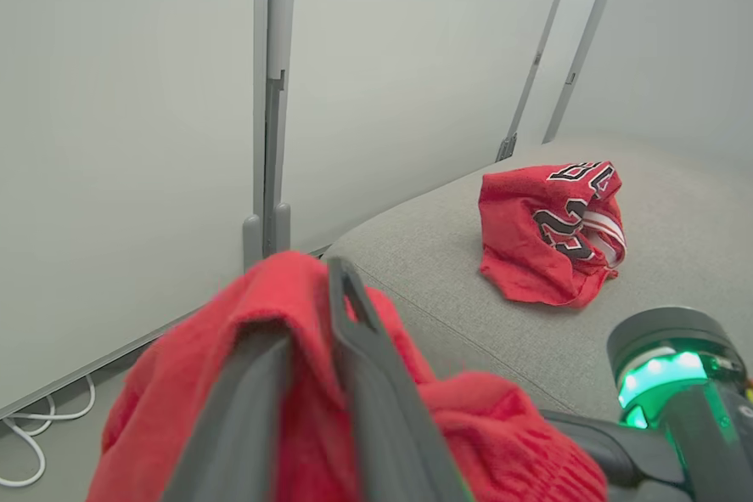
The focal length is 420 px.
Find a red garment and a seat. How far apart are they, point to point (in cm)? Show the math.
Red garment: pixel (547, 205), depth ≈ 46.2 cm
Seat: pixel (717, 258), depth ≈ 55.6 cm
Gap across the image ≈ 30.0 cm
Depth gap = 55.6 - 46.2 = 9.4 cm
Total distance = √(gap across the image² + depth gap²) = √(30.0² + 9.4²) = 31.4 cm
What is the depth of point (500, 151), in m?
1.511
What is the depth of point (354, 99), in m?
0.852
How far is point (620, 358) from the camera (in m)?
0.159
